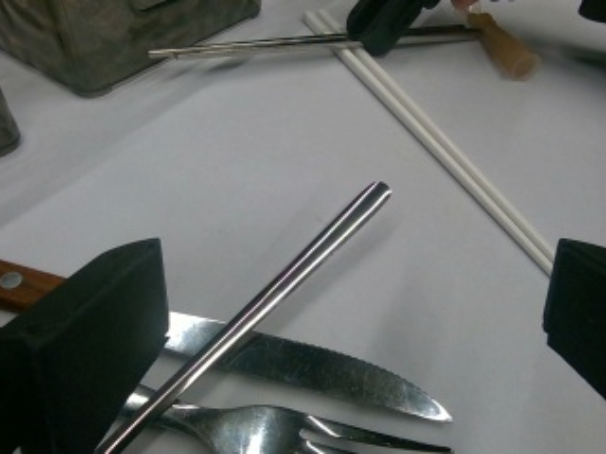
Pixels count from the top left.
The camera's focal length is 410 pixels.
* **the surface at (x=124, y=156) depth:** 7.3 inches
* **distance to the surface at (x=347, y=48) minus distance to the serrated knife located at (x=315, y=369):** 5.4 inches
* **camera-nearest of the fork located at (x=249, y=426) and the surface at (x=40, y=89):** The fork located at (x=249, y=426)
* **more distant of the surface at (x=163, y=108) / the steel rod located at (x=296, y=275):** The surface at (x=163, y=108)
* **depth at the surface at (x=97, y=152):** 7.3 inches
* **the surface at (x=419, y=271) depth value:** 6.6 inches
